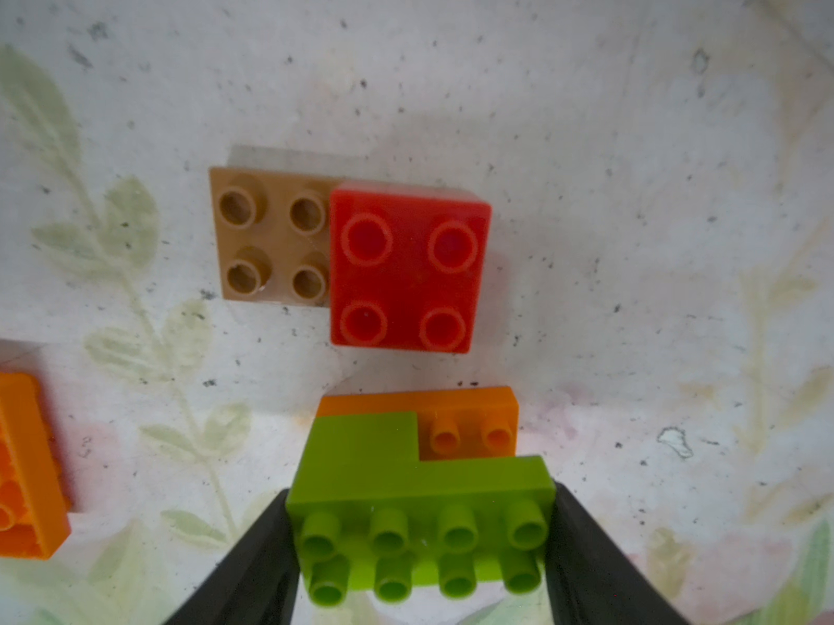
- TCP correction for the red square @ column 409, row 235: 0.2 cm to the left, 6.9 cm up
- lateral correction for the orange brick @ column 2, row 470: left
- range to the green brick @ column 399, row 522 from gripper tips: 1.6 cm
- gripper advance to level with the orange brick @ column 2, row 470: 1.1 cm
